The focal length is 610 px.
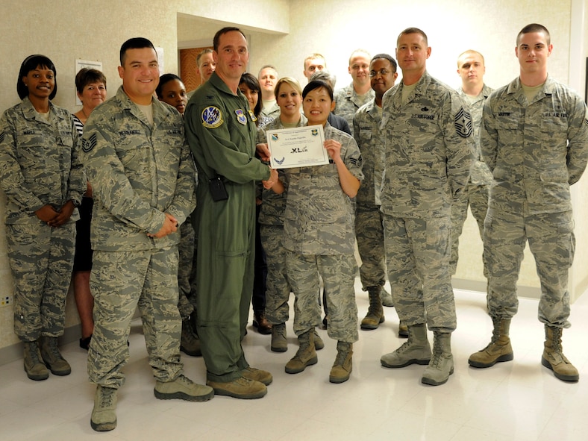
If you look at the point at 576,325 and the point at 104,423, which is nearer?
the point at 104,423

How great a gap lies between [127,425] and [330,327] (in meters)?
1.24

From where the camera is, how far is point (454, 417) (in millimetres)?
3013

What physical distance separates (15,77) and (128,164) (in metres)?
1.35

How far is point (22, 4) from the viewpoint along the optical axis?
3.82 m

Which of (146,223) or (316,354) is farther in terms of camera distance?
(316,354)

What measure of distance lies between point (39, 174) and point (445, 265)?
8.03 feet

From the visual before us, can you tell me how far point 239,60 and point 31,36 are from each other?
157cm

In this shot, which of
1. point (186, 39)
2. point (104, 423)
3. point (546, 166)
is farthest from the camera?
point (186, 39)

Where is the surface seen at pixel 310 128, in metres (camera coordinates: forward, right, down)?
(3.35, 0.09, -0.50)

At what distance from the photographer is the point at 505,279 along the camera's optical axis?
369 centimetres

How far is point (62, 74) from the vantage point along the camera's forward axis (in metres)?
4.11

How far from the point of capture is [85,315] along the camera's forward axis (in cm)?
411

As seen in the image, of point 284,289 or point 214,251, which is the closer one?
point 214,251

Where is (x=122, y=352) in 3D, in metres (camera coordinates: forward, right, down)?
(3.06, -0.86, 0.66)

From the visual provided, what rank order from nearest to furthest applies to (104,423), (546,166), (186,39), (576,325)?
(104,423) < (546,166) < (576,325) < (186,39)

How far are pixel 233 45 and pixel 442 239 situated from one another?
5.14 feet

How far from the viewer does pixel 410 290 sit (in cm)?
369

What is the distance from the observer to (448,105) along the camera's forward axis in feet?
11.0

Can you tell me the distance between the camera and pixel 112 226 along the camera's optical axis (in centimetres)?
298

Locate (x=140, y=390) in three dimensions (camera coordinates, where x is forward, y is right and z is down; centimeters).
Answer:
(339, -85, 94)

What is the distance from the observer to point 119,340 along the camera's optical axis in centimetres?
302

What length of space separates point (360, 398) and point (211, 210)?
4.18ft
